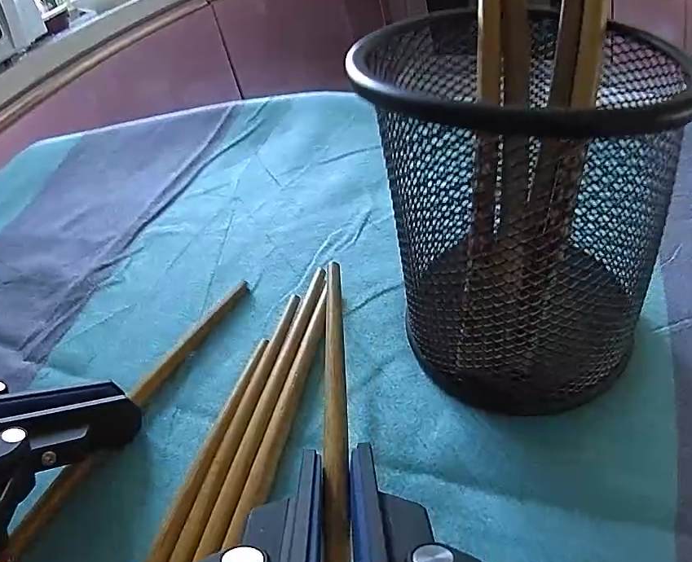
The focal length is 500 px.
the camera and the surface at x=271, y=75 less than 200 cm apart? yes
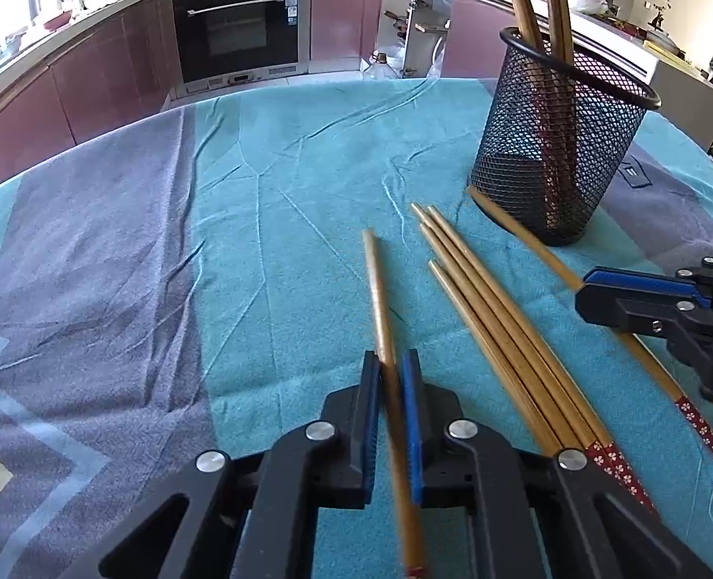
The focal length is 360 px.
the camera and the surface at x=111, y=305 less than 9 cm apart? no
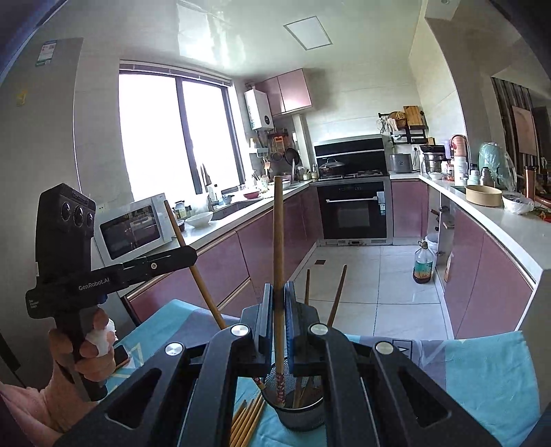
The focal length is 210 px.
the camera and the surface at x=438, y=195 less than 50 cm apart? no
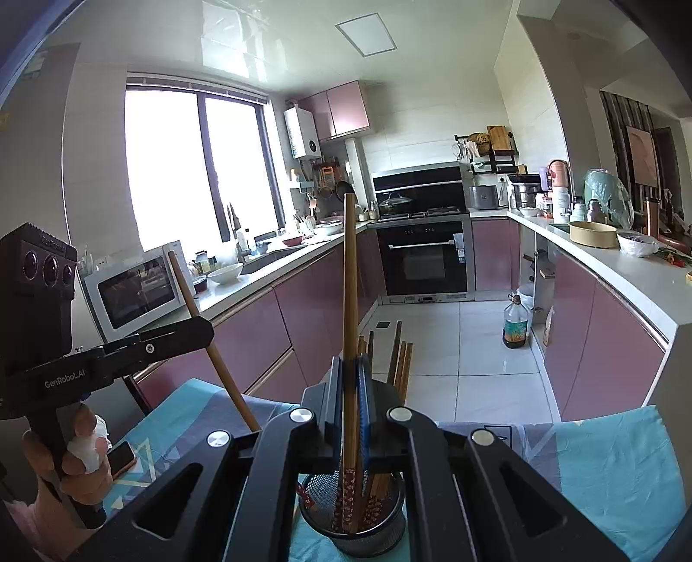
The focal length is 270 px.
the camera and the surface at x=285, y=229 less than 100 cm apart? no
